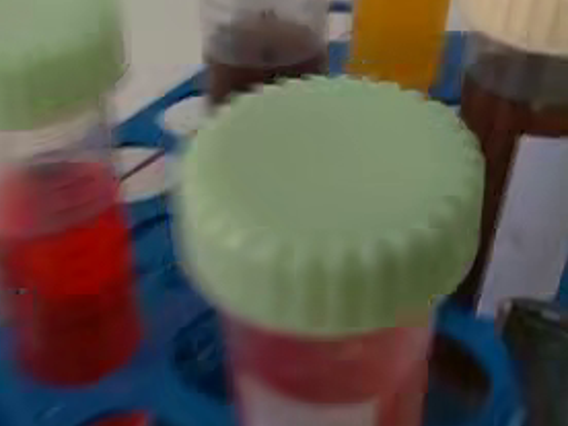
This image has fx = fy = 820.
depth reading for the surface at (x=237, y=147) (cm) ... 9.8
depth reading for the surface at (x=210, y=254) (cm) ... 8.9
depth reading for the surface at (x=58, y=293) (cm) ... 13.5
